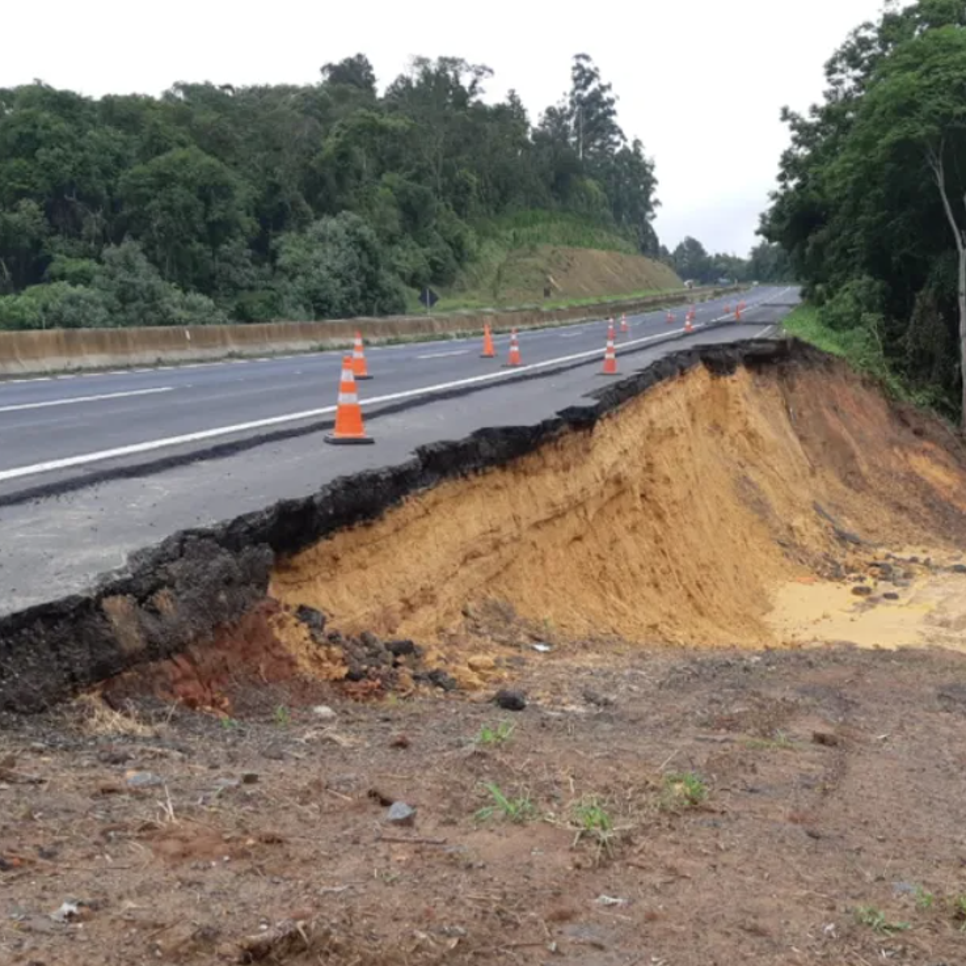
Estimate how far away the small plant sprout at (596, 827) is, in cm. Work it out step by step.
Endpoints: (594, 796), (595, 847)
Physical size ≈ 18.0 cm
Size in pixels = √((595 − 594)² + (847 − 796)²) = 51 px
Focal length ≈ 1120 px
Depth = focal length × physical size ÷ size in pixels = 1120 × 18.0 ÷ 51 = 395.3 cm
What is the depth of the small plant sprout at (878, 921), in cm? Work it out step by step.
Endpoints: (857, 908), (901, 932)
Physical size ≈ 15.3 cm
Size in pixels = √((901 − 857)² + (932 − 908)²) = 50 px
Depth = focal length × physical size ÷ size in pixels = 1120 × 15.3 ÷ 50 = 342.7 cm
